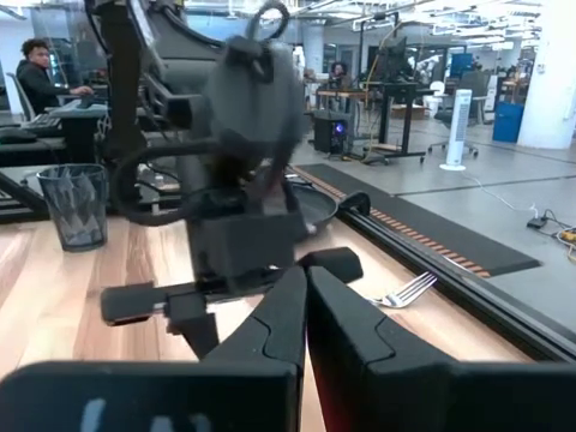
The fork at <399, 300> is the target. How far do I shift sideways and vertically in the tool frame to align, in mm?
Go 136 mm right and 184 mm down.
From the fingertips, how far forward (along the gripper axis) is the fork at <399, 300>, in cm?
28.4 cm.
